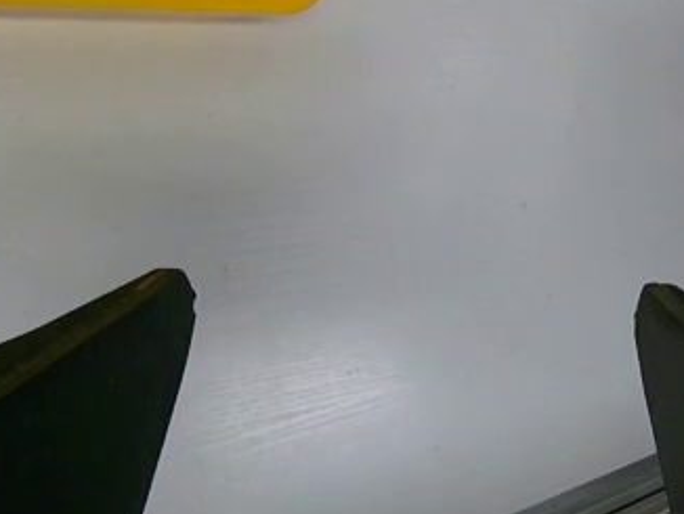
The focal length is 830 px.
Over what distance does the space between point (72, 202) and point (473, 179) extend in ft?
0.70

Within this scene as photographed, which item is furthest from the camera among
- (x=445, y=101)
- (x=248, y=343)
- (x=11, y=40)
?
(x=445, y=101)

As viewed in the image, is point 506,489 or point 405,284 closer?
point 405,284

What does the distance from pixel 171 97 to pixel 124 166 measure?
0.120 feet

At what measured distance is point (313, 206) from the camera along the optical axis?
0.41 meters

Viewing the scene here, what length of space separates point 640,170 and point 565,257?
84 millimetres

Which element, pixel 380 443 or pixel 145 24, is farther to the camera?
pixel 380 443

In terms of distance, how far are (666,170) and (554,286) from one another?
0.401ft

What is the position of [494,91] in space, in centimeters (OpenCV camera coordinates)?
(8.7, -9.4, 45.8)

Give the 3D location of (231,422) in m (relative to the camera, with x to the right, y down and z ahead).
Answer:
(-0.052, 0.079, 0.414)

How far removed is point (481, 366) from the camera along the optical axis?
0.49m

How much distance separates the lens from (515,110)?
467 millimetres

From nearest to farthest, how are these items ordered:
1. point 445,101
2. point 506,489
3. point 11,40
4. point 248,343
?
point 11,40
point 248,343
point 445,101
point 506,489

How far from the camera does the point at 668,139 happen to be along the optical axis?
0.54 m

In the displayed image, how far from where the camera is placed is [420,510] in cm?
48.1

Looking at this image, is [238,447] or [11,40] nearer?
[11,40]

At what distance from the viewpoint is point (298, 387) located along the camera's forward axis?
0.43 meters

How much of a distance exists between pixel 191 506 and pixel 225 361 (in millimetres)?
70

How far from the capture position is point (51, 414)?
106 mm

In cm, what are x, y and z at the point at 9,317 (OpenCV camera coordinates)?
(-13.5, 2.4, 35.7)

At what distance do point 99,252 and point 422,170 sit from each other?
0.559 ft

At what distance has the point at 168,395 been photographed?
0.15m

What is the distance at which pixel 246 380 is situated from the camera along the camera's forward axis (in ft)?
1.36
